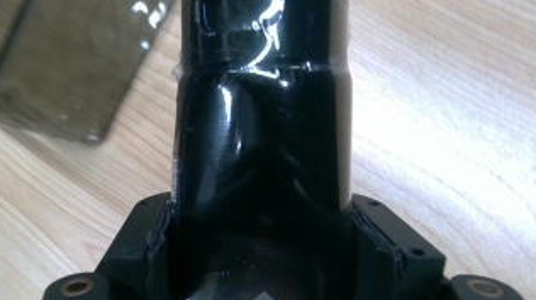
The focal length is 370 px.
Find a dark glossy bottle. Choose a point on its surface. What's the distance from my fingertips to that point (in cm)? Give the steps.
Where the fingertips would meet: at (254, 221), depth: about 11.2 cm
Dark glossy bottle: at (262, 280), depth: about 7.8 cm
Forward = object depth - fingertip depth = 7.8 - 11.2 = -3.4 cm
Right of the fingertips: about -0.1 cm
Down from the fingertips: about 1.1 cm
Total distance = sqrt(forward^2 + right^2 + down^2) = sqrt((-3.4)^2 + (-0.1)^2 + 1.1^2) = 3.6 cm
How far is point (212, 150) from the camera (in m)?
0.079
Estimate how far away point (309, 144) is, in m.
0.077
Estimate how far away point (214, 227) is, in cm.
8.0
